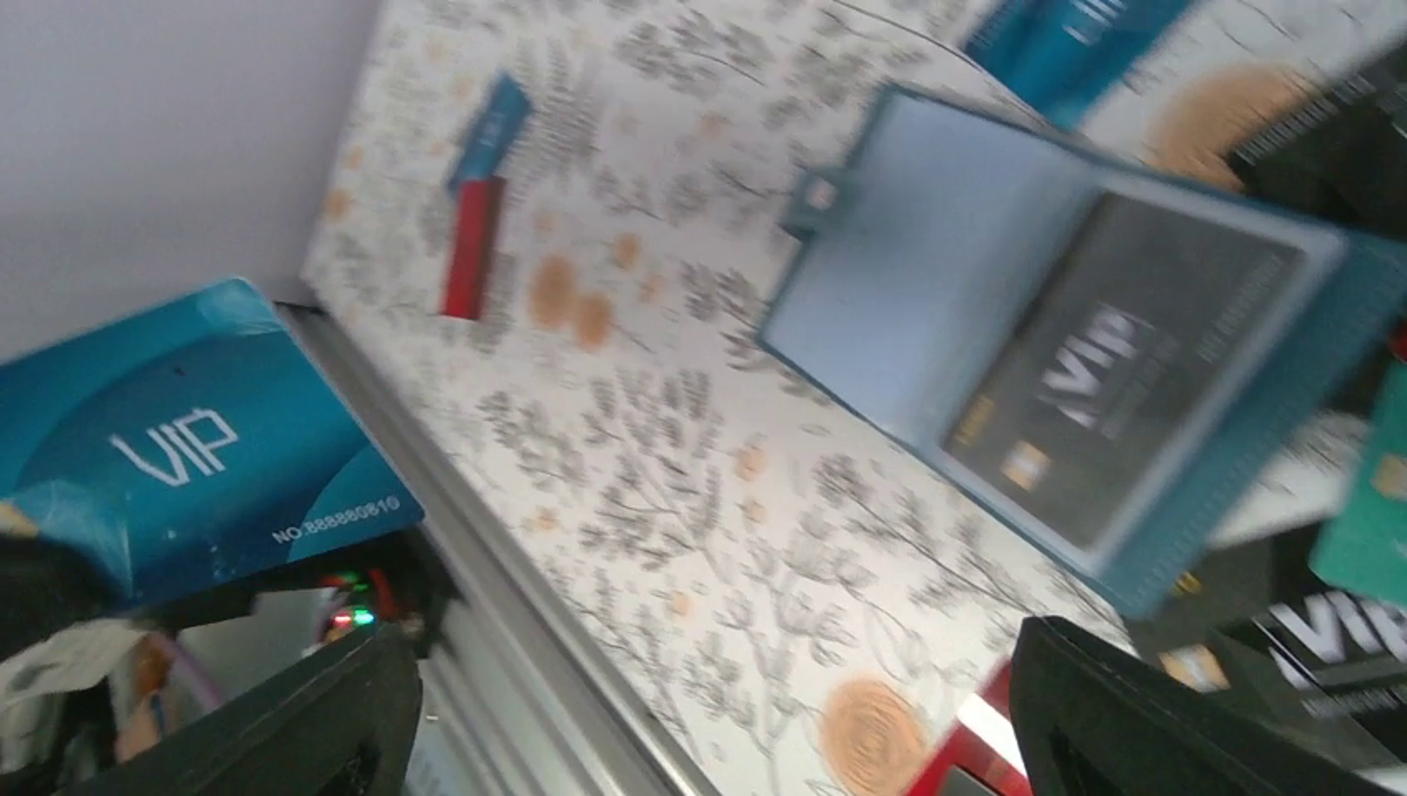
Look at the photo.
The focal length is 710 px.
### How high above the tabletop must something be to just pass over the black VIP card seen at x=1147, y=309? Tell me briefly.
It reaches 2 centimetres.

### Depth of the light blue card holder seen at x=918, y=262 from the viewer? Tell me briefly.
Somewhere near 22 centimetres.

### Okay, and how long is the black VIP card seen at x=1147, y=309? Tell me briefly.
Somewhere around 8 centimetres.

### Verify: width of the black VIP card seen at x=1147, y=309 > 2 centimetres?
yes

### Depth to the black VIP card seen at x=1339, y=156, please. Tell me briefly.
Somewhere near 17 centimetres.

